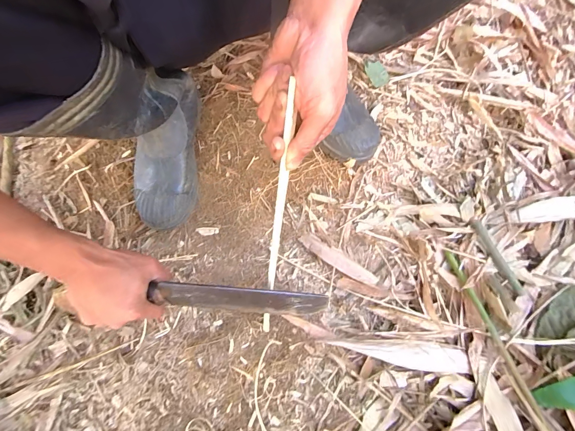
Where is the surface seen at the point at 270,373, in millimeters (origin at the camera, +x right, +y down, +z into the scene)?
(-25, 226, 432)

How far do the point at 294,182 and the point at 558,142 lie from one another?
49.8 centimetres

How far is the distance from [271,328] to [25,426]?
35.4cm

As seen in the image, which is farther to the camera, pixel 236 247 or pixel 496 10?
pixel 496 10

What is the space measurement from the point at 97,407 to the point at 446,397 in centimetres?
49.0

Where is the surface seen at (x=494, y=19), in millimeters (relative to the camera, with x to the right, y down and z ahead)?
(417, -395, 605)

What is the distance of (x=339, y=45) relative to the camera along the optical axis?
233 millimetres

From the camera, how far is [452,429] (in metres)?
0.387

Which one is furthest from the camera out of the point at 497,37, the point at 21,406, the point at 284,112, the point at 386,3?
the point at 497,37

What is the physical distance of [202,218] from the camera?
1.585ft

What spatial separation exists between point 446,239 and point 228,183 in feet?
1.181

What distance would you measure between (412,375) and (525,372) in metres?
0.161

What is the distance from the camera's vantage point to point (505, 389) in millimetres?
421

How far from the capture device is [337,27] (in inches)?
9.08

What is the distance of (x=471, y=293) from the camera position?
456 mm

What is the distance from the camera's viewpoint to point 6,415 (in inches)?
15.75

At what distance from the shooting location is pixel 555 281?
1.555 ft

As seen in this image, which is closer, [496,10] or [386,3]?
[386,3]

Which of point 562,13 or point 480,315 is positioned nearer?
point 480,315

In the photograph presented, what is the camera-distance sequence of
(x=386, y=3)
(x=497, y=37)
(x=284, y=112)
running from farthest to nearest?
(x=497, y=37)
(x=386, y=3)
(x=284, y=112)

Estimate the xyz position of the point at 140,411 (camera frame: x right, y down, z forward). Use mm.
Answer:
(-206, 276, 423)

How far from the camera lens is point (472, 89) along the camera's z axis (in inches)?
22.23

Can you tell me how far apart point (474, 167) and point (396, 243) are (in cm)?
21.7
